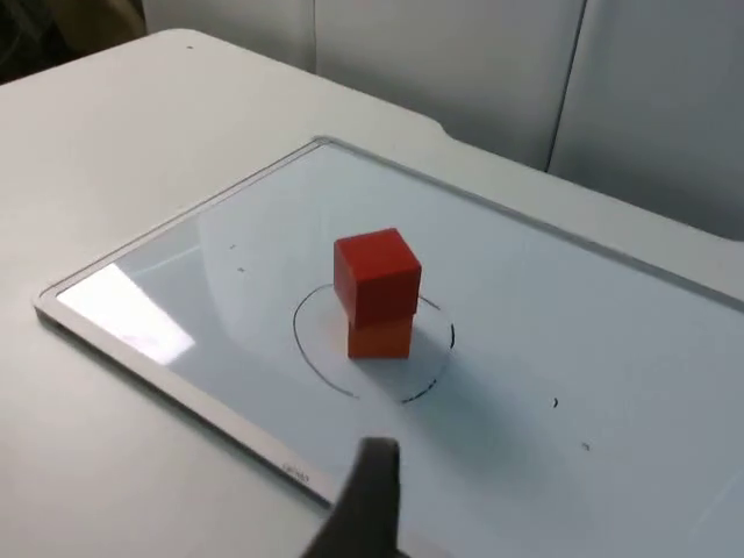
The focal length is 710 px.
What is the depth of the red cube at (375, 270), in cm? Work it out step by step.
Physical size ≈ 6.5 cm
Edge pixels: (368, 234), (386, 320)
Size in pixels = √((386 - 368)² + (320 - 234)²) = 88 px
Depth = focal length · physical size / size in pixels = 710 · 6.5 / 88 = 52.4 cm
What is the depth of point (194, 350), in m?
0.564
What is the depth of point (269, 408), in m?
0.521
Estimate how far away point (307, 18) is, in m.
1.025
